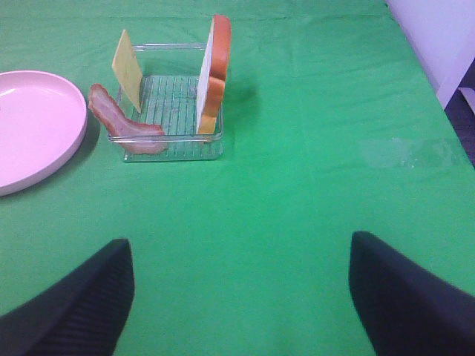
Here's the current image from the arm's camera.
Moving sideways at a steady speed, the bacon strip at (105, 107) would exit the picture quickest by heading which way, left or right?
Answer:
left
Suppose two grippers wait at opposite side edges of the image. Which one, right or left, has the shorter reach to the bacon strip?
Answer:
left
